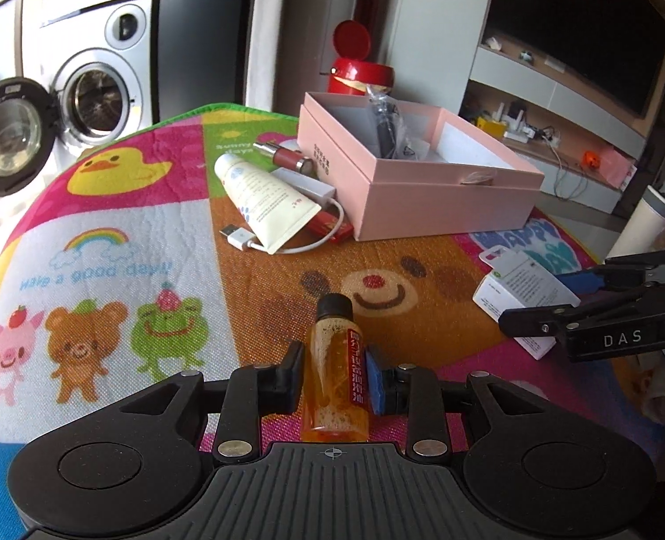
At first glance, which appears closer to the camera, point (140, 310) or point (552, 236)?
point (140, 310)

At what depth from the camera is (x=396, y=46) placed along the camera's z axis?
1.333 m

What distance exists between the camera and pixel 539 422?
0.202ft

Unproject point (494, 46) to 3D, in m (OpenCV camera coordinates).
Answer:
(0.873, -1.203, 1.318)

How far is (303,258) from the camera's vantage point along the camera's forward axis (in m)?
0.232

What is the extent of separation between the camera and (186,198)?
269 millimetres

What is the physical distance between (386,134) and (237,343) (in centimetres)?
28.3

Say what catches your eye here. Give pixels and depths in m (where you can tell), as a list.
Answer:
- bright play mat [110,246]: 0.206 m
- pink box [420,193]: 0.238 m
- small orange bottle [336,379]: 0.126 m
- washing machine [97,96]: 1.044 m
- white cable [313,246]
- cream tube [265,197]: 0.234 m

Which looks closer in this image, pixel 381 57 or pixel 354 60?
pixel 354 60

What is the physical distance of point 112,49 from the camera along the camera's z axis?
83.3 centimetres

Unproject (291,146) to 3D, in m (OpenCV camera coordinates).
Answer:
(-0.049, -0.149, 0.377)

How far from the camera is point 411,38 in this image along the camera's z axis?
129.8cm

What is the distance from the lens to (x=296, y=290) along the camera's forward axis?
0.684 ft

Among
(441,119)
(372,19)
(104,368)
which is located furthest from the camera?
(372,19)

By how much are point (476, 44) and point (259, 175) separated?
1.697 m

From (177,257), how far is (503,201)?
0.919 ft

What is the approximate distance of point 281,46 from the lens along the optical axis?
113.9cm

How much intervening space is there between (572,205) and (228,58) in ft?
7.626
